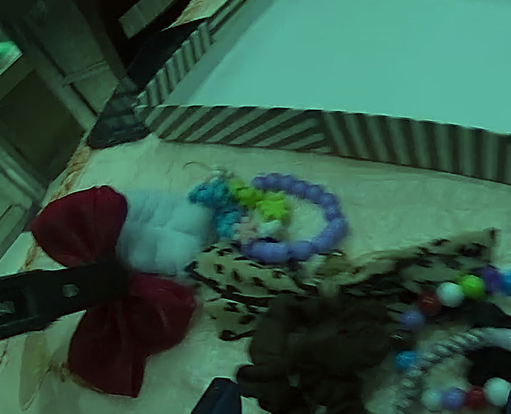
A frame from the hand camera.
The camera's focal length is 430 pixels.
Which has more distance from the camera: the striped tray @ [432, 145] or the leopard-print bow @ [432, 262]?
the striped tray
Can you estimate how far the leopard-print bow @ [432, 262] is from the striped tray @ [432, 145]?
approx. 5.9 cm
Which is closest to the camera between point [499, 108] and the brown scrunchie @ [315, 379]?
the brown scrunchie @ [315, 379]
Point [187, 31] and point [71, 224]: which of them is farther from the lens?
point [187, 31]
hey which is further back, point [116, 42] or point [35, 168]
point [35, 168]
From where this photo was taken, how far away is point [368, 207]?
approx. 20.3 cm
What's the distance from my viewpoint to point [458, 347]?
approx. 12.8 cm
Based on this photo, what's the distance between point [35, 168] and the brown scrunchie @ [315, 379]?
approx. 217.6 cm
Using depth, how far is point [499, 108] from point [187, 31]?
approx. 30.4 cm
